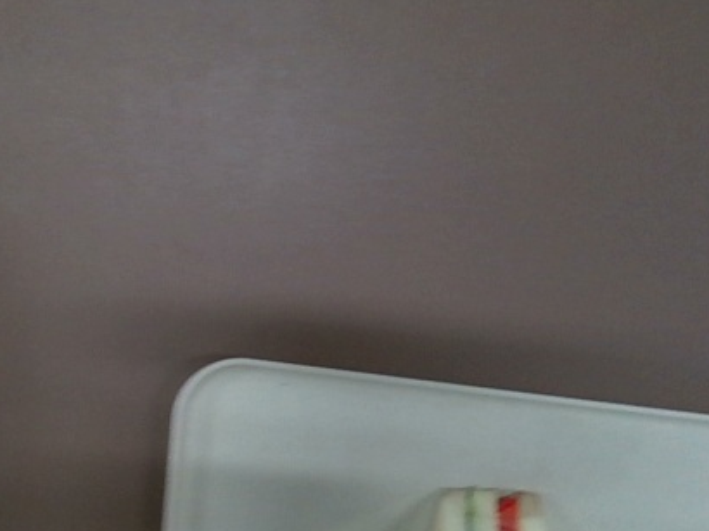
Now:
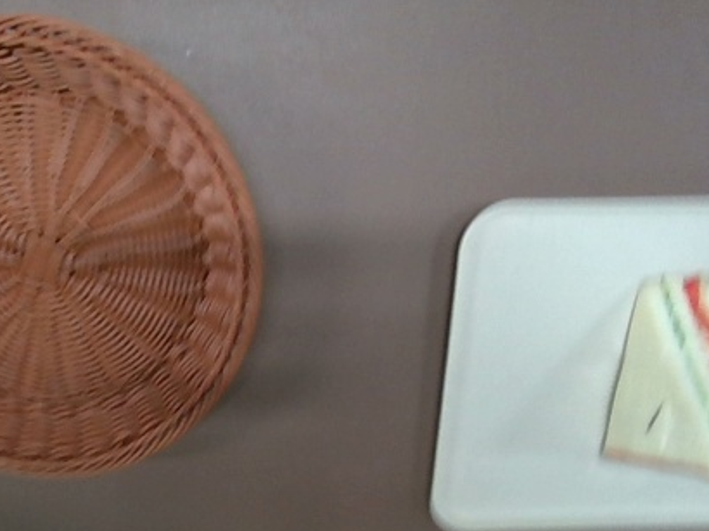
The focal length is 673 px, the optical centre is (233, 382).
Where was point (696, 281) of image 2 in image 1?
[514, 502]
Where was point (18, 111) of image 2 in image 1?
out of view
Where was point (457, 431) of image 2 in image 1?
out of view
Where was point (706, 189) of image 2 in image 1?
[526, 377]
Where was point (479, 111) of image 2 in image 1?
[208, 233]
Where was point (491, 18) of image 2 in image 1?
[222, 113]
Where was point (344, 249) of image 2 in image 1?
[29, 390]
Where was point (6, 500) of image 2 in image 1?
out of view
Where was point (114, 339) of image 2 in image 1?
out of view
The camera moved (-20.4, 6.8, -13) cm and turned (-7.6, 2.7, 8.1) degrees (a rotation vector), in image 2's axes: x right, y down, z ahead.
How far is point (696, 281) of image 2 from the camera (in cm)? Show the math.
Match in image 1: (514, 502)
Lens distortion: small
With the camera's turn undone = (514, 502) rotated by (7.6, -2.7, -8.1) degrees = (482, 373)
Parallax in x = 482 - 696 = -214 px
Pixels from centre = 482 - 233 = 249 px
Depth = (focal length × move right - pixels from centre × move ahead) / parallax = (673 × (-20.4) - 249 × (-13)) / (-214) = (-13729.2 - (-3237)) / (-214) = -10492.2 / (-214) = 49.0 cm
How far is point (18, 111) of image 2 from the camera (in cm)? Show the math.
Match in image 1: out of view, so can't triangulate
Depth ≈ 42.7 cm
